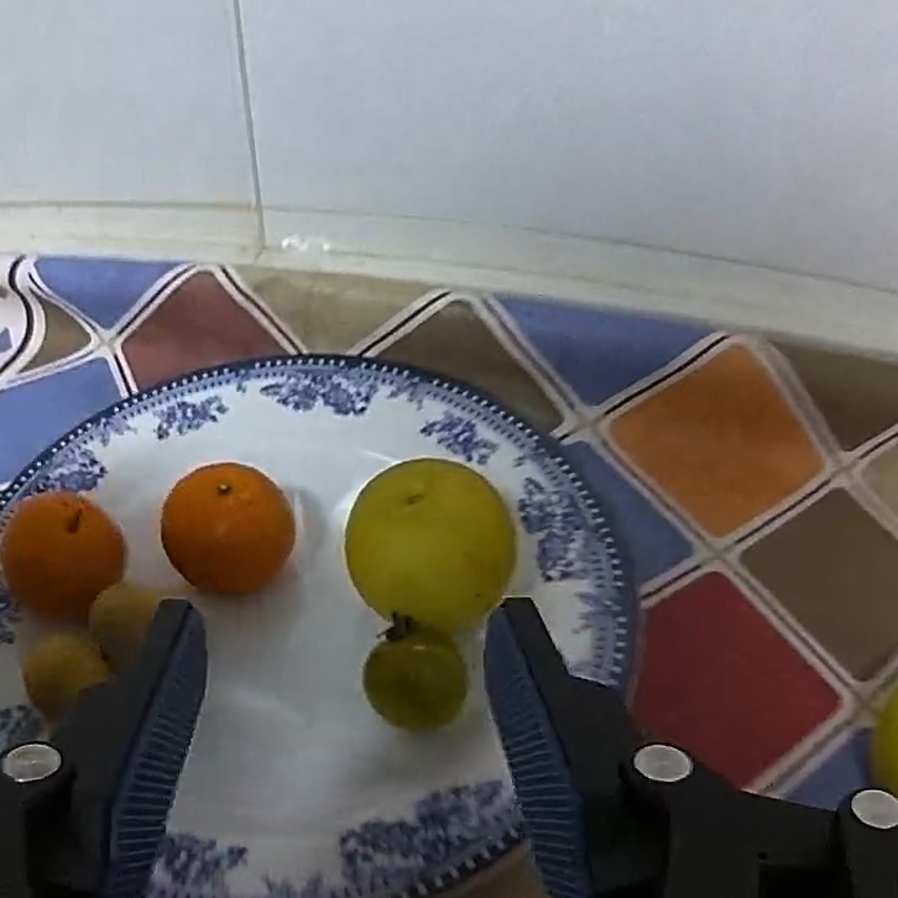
Which edge of the photo, left or right, is the plate at column 309, row 814 nearer to? left
Which side edge, left or right, would the plate at column 309, row 814 leave the frame through if it took the longest horizontal path out? right
